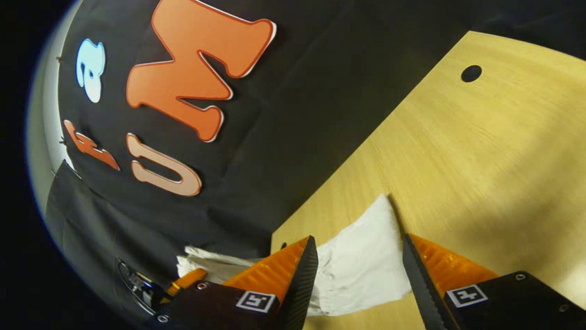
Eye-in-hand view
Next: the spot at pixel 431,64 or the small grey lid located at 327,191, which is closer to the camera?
Not in frame

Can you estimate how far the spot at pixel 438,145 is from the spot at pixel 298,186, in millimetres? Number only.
455

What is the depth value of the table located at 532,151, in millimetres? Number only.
163

